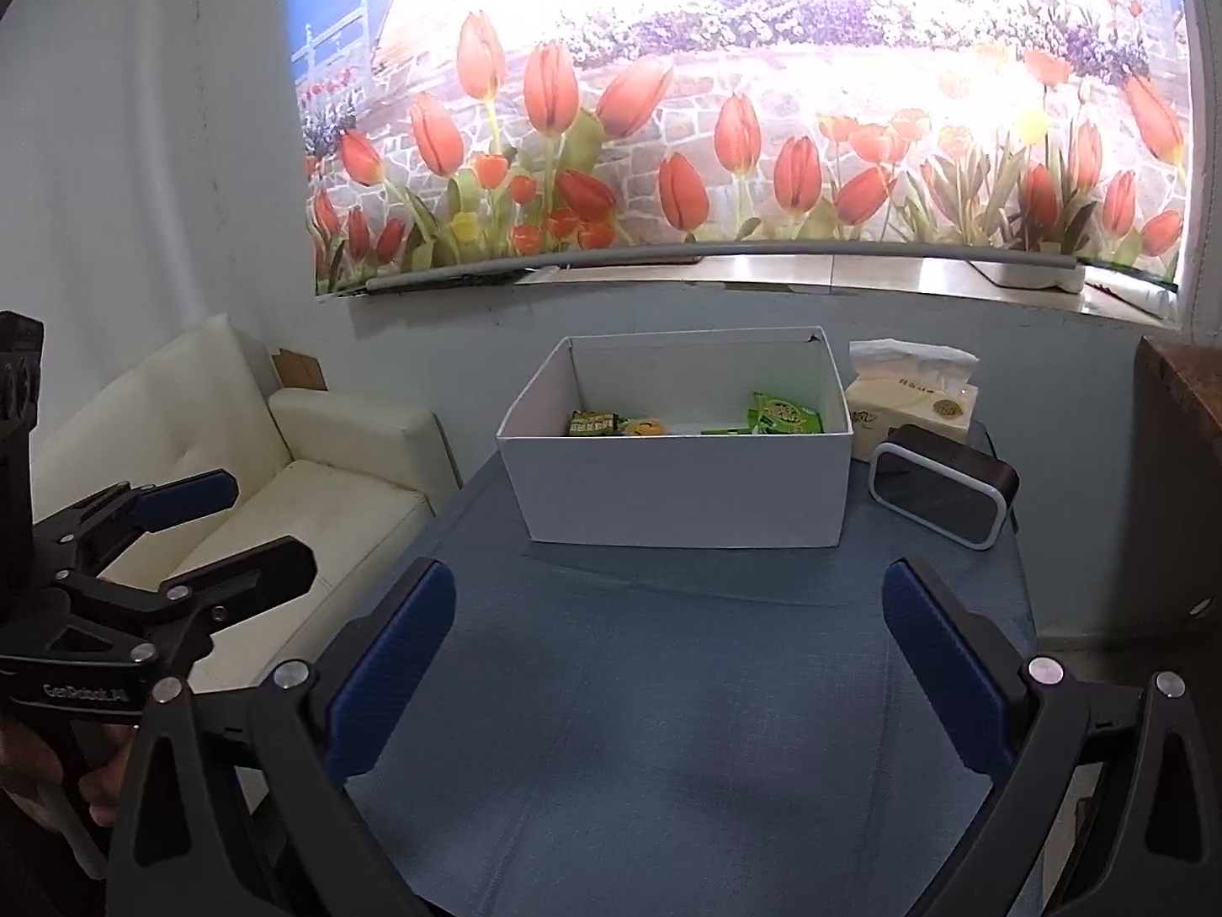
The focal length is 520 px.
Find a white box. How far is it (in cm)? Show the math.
Location: (684, 490)
Edges: (497, 443), (851, 436)
Apparent size = √((851 − 497)² + (443 − 436)²) = 354 px
True size ≈ 27.8 cm
Distance = focal length × true size ÷ apparent size = 520 × 27.8 ÷ 354 = 40.8 cm
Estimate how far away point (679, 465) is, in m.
0.40
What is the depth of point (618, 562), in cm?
43.9
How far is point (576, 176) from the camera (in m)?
0.62
